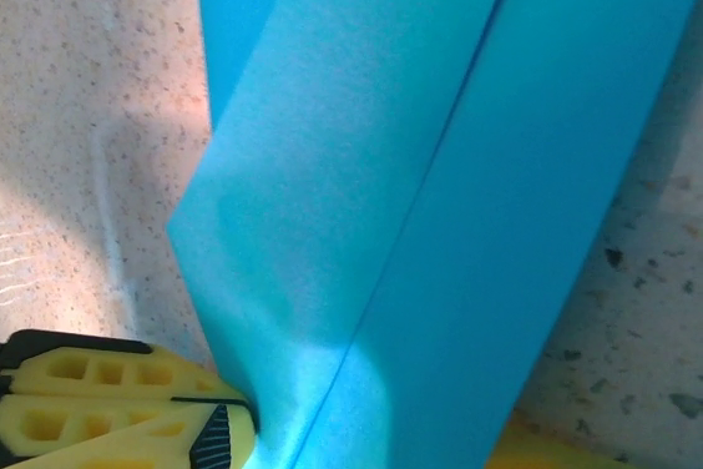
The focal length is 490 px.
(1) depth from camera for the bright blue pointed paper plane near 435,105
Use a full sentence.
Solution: As far as I can tell, the bright blue pointed paper plane near 435,105 is 7.3cm from the camera.
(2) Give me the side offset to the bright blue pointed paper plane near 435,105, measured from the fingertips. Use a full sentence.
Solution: The side-to-side move that centers the gripper on the bright blue pointed paper plane near 435,105 is 1.8cm right.
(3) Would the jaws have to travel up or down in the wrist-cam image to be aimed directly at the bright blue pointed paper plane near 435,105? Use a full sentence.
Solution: The gripper, to aim squarely at the bright blue pointed paper plane near 435,105, must move in the image up.
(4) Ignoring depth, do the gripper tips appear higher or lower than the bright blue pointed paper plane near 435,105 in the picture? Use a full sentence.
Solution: In the picture, the gripper tips appear lower than the bright blue pointed paper plane near 435,105.
